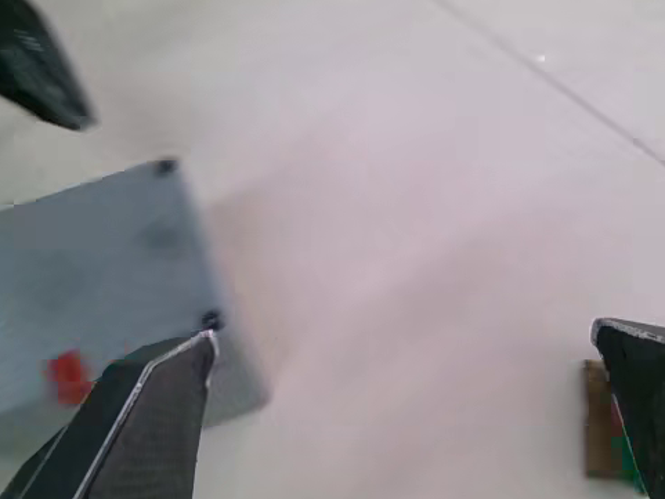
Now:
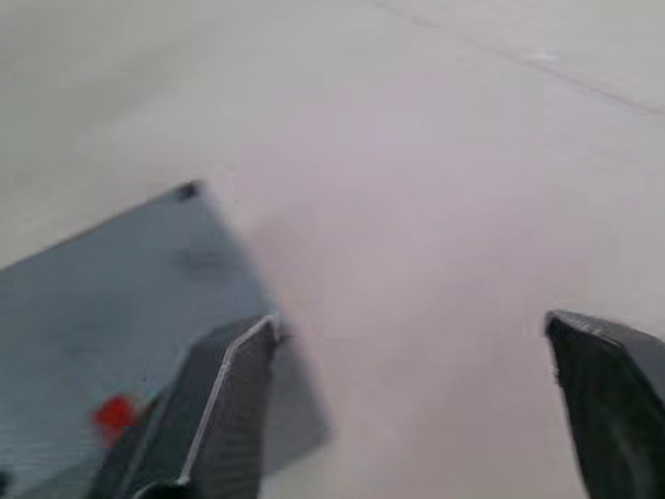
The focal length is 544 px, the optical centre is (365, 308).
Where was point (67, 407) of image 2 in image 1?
[28, 353]
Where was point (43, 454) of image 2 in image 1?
[2, 391]
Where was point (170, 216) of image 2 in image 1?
[146, 188]
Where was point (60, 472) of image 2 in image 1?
[14, 409]
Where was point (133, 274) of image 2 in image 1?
[104, 239]
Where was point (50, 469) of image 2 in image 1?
[6, 405]
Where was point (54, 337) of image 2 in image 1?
[26, 287]
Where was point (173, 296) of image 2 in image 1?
[135, 266]
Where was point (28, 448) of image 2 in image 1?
out of view
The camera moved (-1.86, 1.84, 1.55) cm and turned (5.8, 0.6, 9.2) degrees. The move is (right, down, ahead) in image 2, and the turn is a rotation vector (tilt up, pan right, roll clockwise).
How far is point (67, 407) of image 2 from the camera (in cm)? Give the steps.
In image 1: (28, 353)
Lens distortion: small
With the camera's turn undone = (28, 353) rotated by (-5.8, -0.6, -9.2) degrees = (30, 465)
Parallax in y = 465 − 407 = 58 px
Pixels from centre = 465 − 308 = 157 px
Depth = (focal length × move down − pixels from centre × move ahead) / parallax = (544 × 1.84 − 157 × 1.55) / 58 = (1000.96 − 243.35) / 58 = 757.61 / 58 = 13.1 cm
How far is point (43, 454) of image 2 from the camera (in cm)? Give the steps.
In image 1: (2, 391)
Lens distortion: small
With the camera's turn undone = (2, 391) rotated by (-5.8, -0.6, -9.2) degrees = (7, 509)
Parallax in y = 509 − 454 = 55 px
Pixels from centre = 509 − 308 = 201 px
Depth = (focal length × move down − pixels from centre × move ahead) / parallax = (544 × 1.84 − 201 × 1.55) / 55 = (1000.96 − 311.55) / 55 = 689.41 / 55 = 12.5 cm
